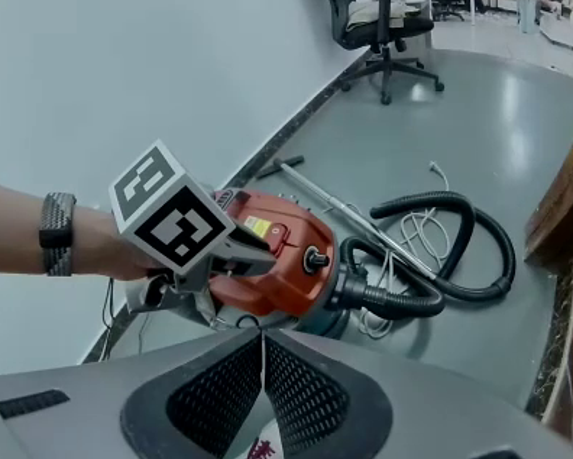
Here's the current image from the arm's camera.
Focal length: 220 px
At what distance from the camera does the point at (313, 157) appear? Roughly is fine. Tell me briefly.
110 cm or so.
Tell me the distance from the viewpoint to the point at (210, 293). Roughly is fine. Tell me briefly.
Roughly 36 cm from the viewpoint.
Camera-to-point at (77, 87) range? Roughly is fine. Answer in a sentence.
I'd estimate 42 cm.
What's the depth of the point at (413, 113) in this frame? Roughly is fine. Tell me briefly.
Approximately 107 cm.
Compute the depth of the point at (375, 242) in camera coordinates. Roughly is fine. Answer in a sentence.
It's about 70 cm away.
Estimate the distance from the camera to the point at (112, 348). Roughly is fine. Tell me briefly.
Depth: 76 cm.
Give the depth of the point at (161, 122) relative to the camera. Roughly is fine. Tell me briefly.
Roughly 68 cm from the viewpoint.
